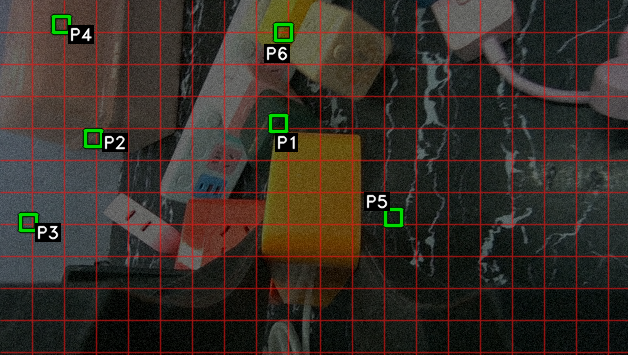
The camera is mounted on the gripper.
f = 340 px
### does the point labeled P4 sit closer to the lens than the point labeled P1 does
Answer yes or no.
no

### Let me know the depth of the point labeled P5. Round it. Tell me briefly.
Estimated at 11 in.

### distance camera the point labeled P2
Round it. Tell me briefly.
Close to 21 in.

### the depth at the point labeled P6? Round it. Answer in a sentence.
The point labeled P6 sits about 11 in away.

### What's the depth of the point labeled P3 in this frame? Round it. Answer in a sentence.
I'd say 26 in.

